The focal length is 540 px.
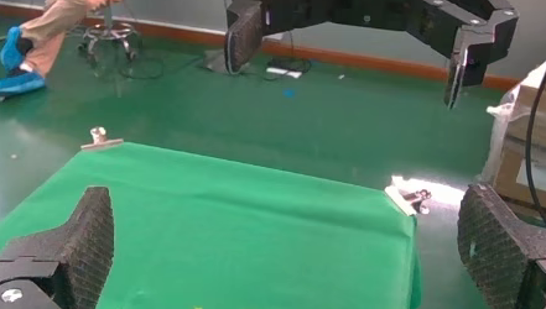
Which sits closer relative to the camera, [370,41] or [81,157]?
[81,157]

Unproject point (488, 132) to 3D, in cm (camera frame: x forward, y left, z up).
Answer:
(282.5, -111.1, 11.0)

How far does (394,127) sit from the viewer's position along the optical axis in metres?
2.86

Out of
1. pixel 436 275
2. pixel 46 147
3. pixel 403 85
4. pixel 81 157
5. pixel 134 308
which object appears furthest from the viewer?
pixel 403 85

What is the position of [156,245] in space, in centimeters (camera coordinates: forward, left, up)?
(73.5, 16.1, -12.6)

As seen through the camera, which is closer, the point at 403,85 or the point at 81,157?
the point at 81,157

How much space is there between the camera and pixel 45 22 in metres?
3.04

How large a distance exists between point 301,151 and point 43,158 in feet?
4.01

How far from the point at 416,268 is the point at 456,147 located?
2.05 metres

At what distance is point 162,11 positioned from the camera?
3.87m

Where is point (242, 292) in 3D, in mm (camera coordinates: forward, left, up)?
(672, 39, -174)

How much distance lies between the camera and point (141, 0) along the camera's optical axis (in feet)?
12.75

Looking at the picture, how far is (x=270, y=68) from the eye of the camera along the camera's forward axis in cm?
347.1

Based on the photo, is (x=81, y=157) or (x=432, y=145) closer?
(x=81, y=157)

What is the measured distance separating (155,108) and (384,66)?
1491mm

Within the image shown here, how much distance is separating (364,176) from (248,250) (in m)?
1.77

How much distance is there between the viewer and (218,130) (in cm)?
277.7

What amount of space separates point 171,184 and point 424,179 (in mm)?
1785

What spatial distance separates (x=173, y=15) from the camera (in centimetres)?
384.4

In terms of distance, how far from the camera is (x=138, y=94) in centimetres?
310.0

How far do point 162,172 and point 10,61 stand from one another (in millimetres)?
2715

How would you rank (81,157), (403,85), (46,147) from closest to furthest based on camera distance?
(81,157) < (46,147) < (403,85)

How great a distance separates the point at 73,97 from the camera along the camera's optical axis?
3048 mm
